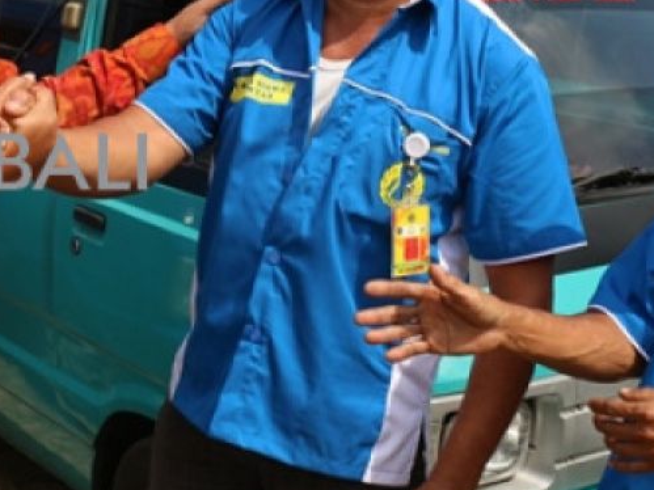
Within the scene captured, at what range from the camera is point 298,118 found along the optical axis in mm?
2244

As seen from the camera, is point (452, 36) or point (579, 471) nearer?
point (452, 36)

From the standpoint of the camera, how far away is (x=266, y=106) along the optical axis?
226cm

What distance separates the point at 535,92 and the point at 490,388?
1.71 feet

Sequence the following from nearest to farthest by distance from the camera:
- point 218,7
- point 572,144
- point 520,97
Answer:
point 520,97, point 218,7, point 572,144

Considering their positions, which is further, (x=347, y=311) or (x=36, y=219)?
(x=36, y=219)

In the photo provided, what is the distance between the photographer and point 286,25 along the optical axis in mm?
2340

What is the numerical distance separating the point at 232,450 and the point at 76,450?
1505mm

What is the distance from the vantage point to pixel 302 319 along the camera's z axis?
7.20 feet

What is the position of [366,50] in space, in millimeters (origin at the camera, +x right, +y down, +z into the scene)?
(72, -357, 2230)

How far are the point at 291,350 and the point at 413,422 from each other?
10.0 inches

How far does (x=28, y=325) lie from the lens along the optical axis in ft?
12.6

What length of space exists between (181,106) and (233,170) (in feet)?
0.63

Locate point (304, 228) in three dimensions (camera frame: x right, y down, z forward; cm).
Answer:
(-4, -3, 218)

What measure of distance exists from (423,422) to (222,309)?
0.42 meters

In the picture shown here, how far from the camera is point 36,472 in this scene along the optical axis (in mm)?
4701

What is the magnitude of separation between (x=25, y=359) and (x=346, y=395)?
1.96m

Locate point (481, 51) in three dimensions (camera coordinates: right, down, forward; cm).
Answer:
(27, -34, 217)

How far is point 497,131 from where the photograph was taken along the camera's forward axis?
2.14m

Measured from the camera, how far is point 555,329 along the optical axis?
76.6 inches

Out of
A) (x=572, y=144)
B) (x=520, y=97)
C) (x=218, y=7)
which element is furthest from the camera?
(x=572, y=144)

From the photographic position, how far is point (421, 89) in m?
2.17

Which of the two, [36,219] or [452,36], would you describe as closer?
[452,36]
